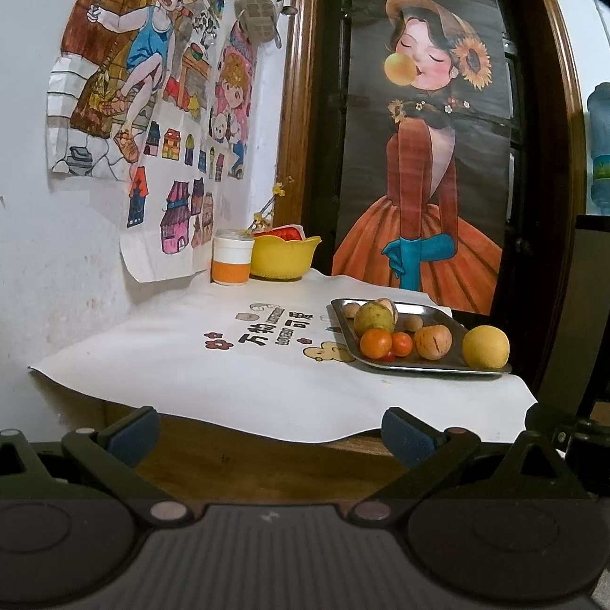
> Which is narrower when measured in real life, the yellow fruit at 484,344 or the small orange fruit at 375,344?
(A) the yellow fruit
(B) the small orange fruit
(B)
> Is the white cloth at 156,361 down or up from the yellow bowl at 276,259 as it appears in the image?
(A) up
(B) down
(B)
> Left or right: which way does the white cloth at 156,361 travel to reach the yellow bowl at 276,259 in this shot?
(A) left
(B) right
(B)
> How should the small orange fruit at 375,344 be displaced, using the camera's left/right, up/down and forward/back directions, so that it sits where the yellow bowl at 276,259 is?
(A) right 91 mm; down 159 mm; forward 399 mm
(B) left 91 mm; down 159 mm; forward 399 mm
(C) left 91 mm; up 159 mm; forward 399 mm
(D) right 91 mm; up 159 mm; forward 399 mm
(C)
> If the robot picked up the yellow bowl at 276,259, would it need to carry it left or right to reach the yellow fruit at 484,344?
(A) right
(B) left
(A)
